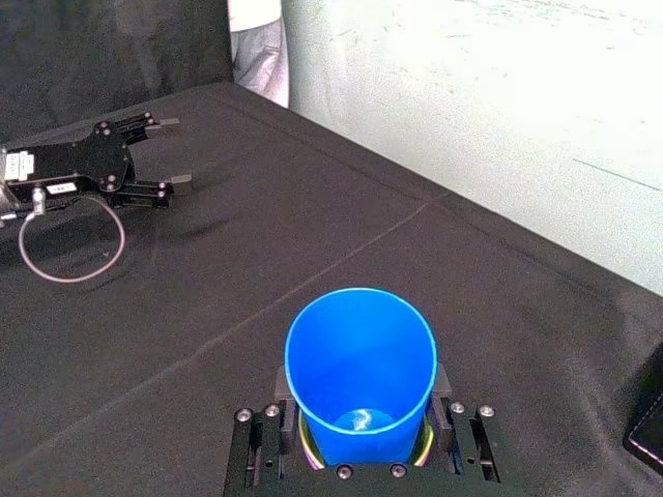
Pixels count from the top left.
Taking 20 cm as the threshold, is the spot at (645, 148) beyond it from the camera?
Yes

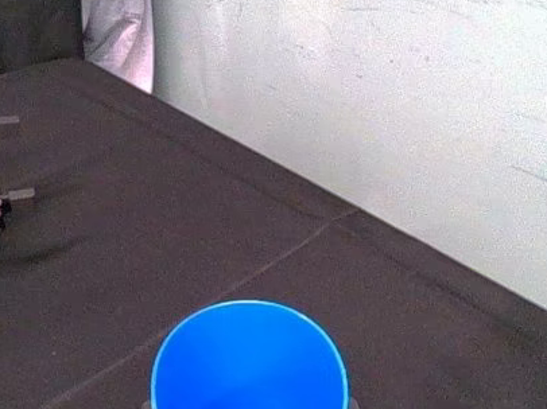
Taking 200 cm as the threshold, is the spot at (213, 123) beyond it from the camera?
No

